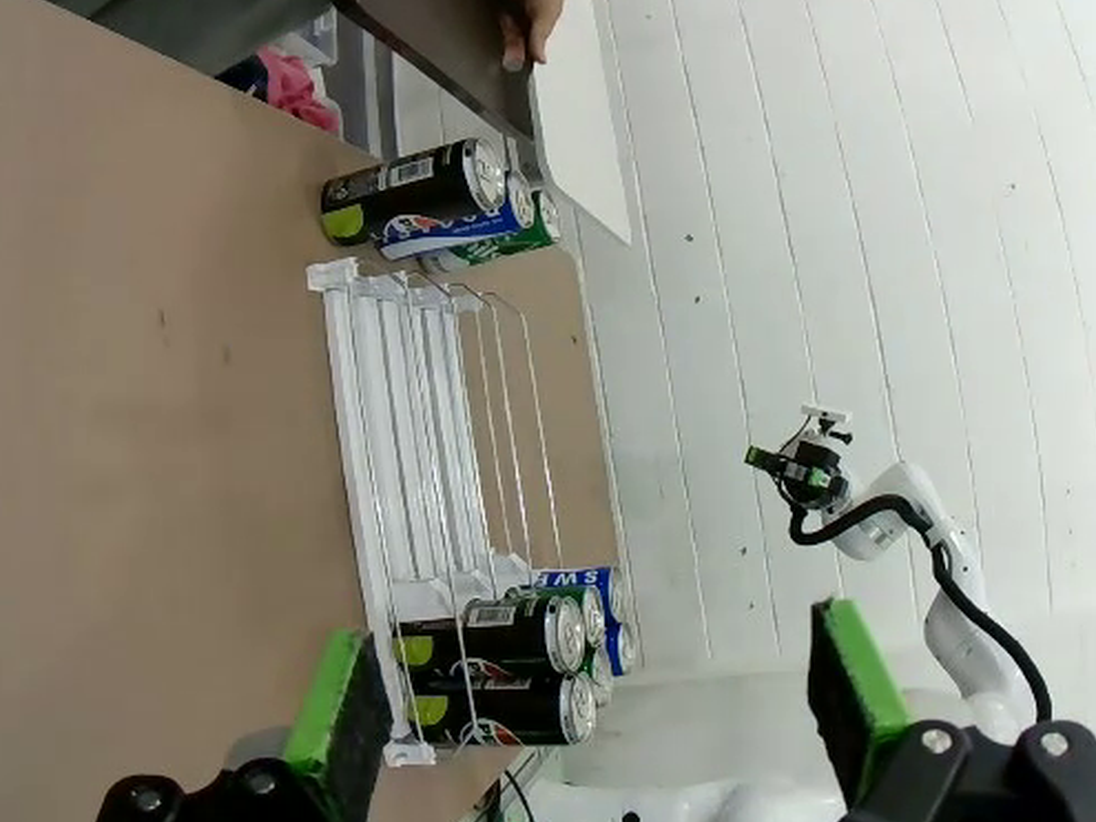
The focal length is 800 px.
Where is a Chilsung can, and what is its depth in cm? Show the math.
Position in the image: (517, 639)
Edges: (488, 601), (493, 677)
Apparent size = sqrt((493 - 488)**2 + (677 - 601)**2) = 76 px
Real size ~ 5.5 cm
Depth = focal length * real size / apparent size = 800 * 5.5 / 76 = 57.9 cm
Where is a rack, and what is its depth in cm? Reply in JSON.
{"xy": [408, 335], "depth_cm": 67.5}
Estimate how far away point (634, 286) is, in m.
2.194
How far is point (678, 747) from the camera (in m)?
2.108
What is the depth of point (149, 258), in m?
0.396
